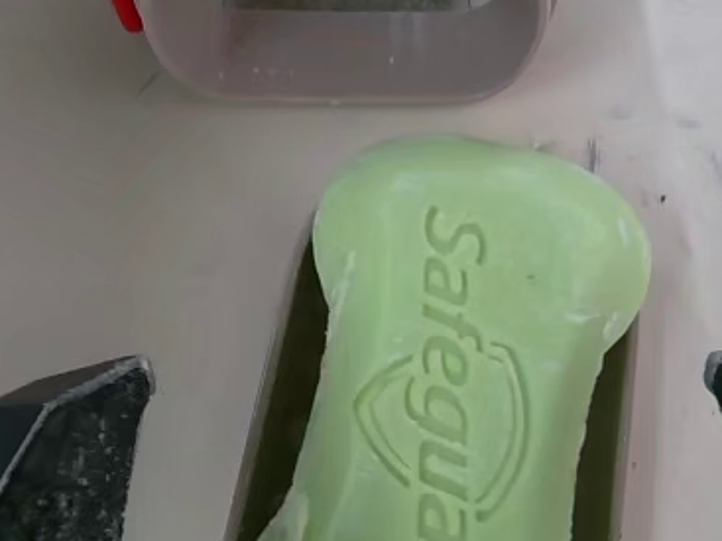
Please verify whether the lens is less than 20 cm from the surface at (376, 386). Yep.
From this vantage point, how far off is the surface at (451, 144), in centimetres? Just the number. 11.6
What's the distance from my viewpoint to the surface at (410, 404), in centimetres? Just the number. 9.7
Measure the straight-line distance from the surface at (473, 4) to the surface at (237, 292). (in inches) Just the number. 2.9
